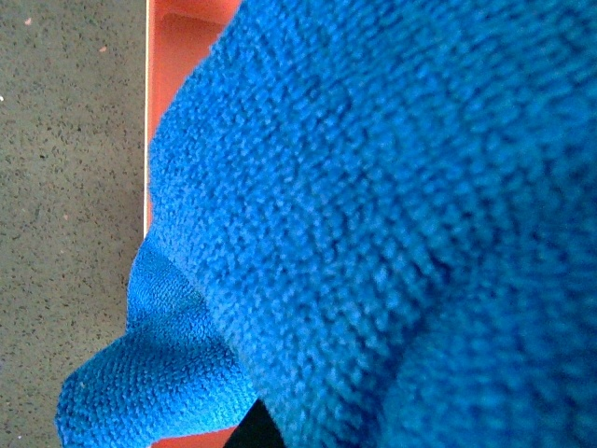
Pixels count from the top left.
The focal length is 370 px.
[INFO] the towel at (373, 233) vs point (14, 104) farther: Point (14, 104)
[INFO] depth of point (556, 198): 0.048 m
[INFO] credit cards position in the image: Not found
